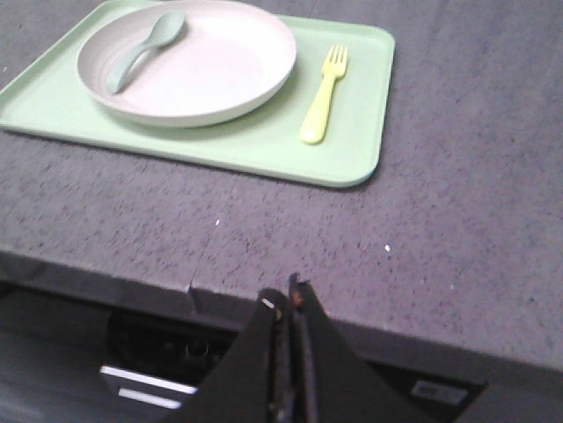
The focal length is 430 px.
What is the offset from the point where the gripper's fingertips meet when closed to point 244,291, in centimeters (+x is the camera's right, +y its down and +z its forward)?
(-2.6, 3.0, 18.2)

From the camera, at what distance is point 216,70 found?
1.559ft

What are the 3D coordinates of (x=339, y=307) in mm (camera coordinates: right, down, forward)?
(40, 71, 291)

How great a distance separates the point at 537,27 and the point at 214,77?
1.358 ft

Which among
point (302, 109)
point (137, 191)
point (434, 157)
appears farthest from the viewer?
point (302, 109)

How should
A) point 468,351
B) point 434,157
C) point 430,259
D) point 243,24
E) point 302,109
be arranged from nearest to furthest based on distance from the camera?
point 468,351, point 430,259, point 434,157, point 302,109, point 243,24

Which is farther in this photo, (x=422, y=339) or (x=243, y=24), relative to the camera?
(x=243, y=24)

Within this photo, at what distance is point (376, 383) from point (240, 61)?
0.462m

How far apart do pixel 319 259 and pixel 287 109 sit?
179 mm

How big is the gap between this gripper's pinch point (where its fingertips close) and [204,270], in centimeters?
20.2

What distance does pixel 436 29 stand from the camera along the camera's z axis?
1.795ft

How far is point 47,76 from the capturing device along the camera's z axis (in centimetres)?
46.9

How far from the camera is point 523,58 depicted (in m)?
0.500

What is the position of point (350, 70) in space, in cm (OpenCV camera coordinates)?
(8.0, -14.5, 48.2)

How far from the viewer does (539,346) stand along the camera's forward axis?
0.273 meters

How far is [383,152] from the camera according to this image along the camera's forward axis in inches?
15.47

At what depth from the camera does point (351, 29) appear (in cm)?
52.9

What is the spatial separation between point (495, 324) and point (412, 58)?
327mm

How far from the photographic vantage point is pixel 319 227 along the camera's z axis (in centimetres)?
33.5

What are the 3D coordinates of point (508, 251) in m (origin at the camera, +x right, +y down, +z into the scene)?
(0.168, 0.037, 0.320)

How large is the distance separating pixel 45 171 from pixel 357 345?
0.967 feet

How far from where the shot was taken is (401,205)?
35.0cm

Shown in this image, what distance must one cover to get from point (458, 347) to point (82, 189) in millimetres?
308

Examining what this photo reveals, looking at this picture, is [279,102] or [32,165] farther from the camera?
[279,102]

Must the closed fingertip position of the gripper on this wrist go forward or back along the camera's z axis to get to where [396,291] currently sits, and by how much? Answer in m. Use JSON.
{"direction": "forward", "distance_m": 0.182}

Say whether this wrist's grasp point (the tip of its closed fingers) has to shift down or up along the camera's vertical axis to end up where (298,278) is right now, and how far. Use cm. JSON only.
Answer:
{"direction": "down", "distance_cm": 2.2}
